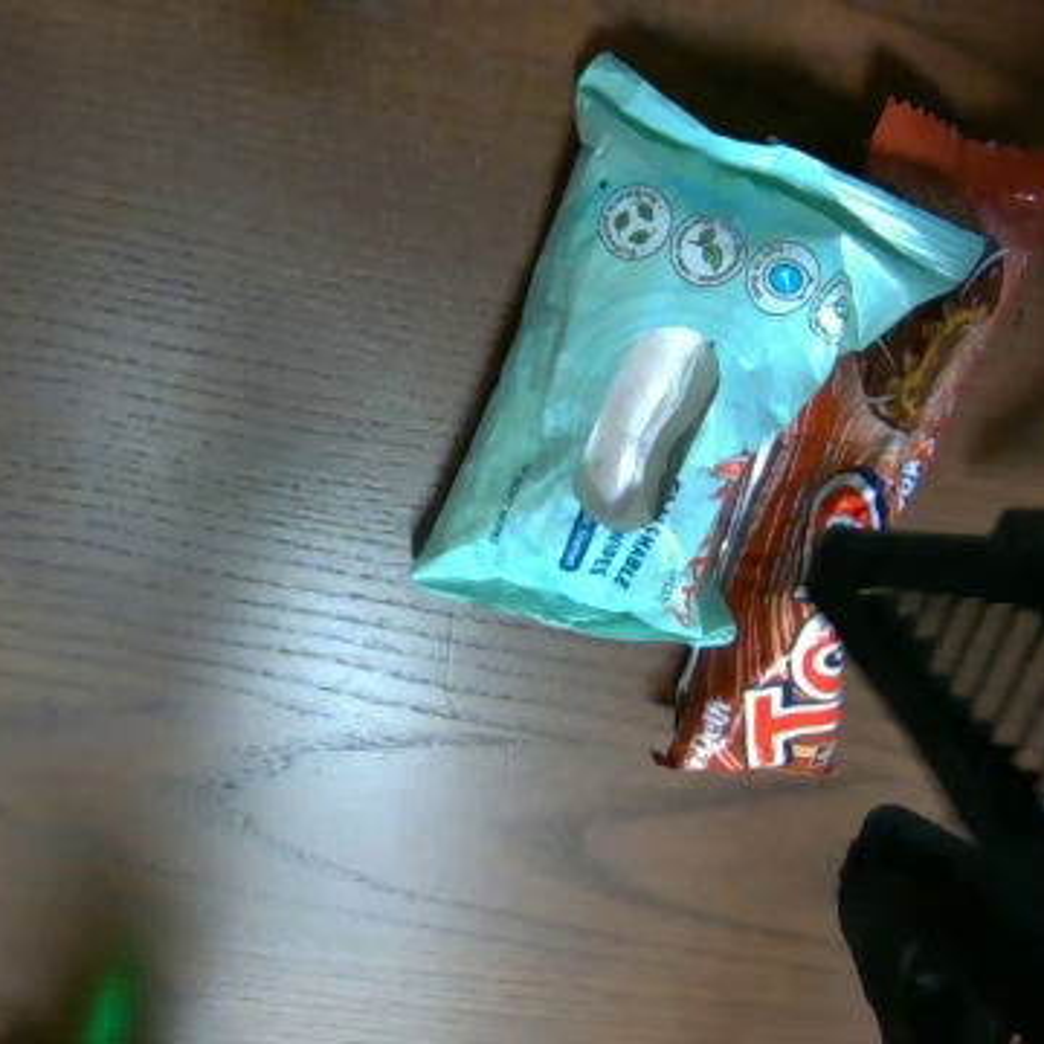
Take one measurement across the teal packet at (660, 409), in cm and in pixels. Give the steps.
True size ≈ 11.4 cm
Edges: (555, 625), (788, 148)
Size in pixels = √((788 − 555)² + (625 − 148)²) = 531 px
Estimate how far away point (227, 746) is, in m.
0.28
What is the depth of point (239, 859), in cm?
30.2
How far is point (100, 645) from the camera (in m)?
0.26
